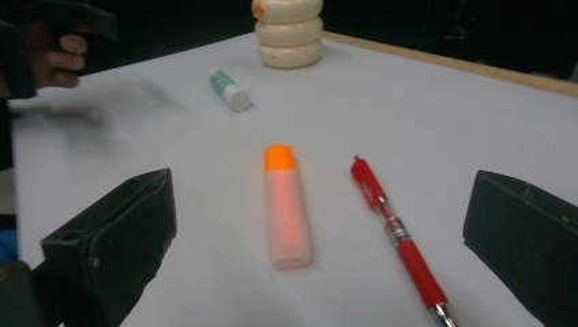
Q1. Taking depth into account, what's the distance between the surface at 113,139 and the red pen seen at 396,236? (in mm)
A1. Just about 299 millimeters.

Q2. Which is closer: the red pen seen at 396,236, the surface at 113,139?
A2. The red pen seen at 396,236, I think.

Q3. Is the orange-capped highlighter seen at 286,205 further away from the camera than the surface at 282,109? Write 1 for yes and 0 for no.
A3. 0

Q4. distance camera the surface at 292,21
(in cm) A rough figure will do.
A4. It's 41 centimeters away.

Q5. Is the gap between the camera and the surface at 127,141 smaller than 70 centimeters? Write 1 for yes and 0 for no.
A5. 1

